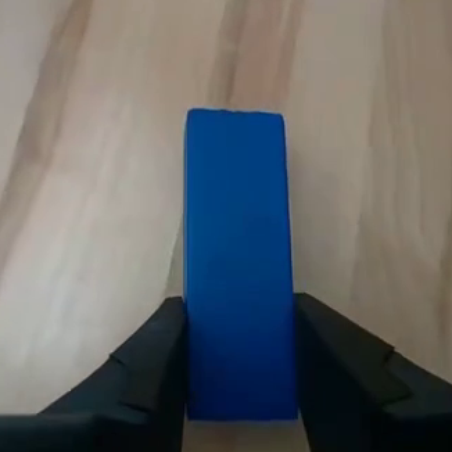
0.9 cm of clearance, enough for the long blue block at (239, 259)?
No
